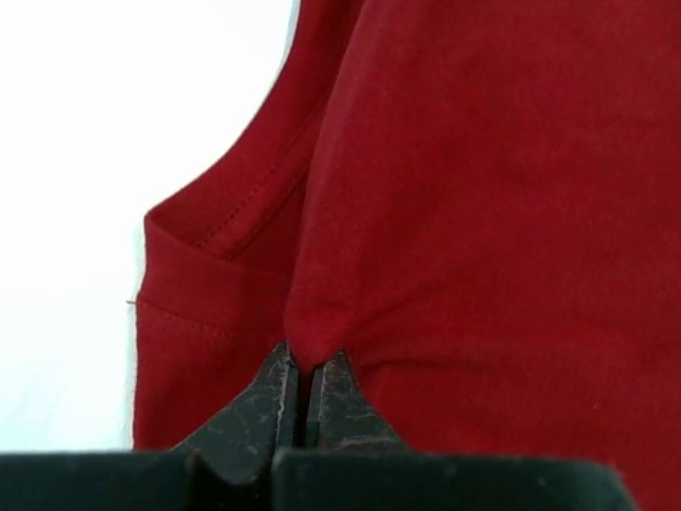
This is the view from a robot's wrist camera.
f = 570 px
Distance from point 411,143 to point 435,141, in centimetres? 0.8 cm.
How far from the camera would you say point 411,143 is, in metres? 0.162 m.
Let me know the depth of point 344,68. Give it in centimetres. 16.4 cm.
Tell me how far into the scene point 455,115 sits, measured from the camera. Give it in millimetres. 168 mm.
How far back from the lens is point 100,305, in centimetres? 16.6 cm.
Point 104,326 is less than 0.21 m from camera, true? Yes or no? Yes.
